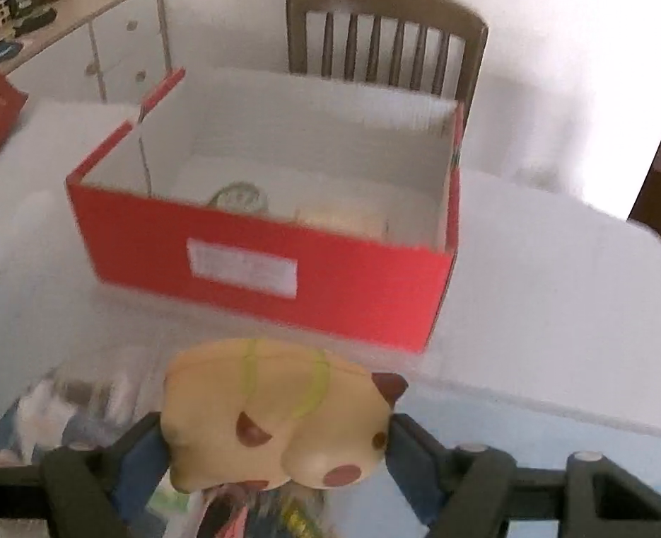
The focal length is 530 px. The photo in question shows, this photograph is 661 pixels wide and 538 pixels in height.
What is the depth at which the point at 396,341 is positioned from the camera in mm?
383

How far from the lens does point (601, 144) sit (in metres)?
1.172

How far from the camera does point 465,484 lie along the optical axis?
8.2 cm

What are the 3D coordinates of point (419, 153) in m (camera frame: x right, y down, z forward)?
(0.087, -0.112, 0.497)

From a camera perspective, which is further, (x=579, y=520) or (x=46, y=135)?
(x=46, y=135)

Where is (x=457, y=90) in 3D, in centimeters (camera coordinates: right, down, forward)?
(28.6, -39.7, 110.7)

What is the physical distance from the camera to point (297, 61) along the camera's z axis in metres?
1.177

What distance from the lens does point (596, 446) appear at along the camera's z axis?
336 millimetres

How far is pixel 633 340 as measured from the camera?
0.408 metres

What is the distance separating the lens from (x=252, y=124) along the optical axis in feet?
1.698

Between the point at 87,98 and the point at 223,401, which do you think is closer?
the point at 223,401

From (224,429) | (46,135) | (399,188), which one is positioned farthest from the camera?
(46,135)

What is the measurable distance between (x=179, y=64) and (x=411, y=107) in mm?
1035

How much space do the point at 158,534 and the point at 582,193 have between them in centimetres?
134.3

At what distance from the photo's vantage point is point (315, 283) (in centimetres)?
35.6

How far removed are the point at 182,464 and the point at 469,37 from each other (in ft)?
3.557

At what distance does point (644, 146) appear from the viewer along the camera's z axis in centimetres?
113.4

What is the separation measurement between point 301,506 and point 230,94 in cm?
38.7

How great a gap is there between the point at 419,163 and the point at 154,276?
0.273m

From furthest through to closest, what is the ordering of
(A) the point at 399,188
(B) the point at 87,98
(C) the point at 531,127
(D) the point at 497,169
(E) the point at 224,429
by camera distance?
(D) the point at 497,169 > (C) the point at 531,127 > (B) the point at 87,98 > (A) the point at 399,188 > (E) the point at 224,429

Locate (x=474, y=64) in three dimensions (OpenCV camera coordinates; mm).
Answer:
(309, -433, 1029)

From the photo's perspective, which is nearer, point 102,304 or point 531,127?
point 102,304

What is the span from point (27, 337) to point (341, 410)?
0.347 metres
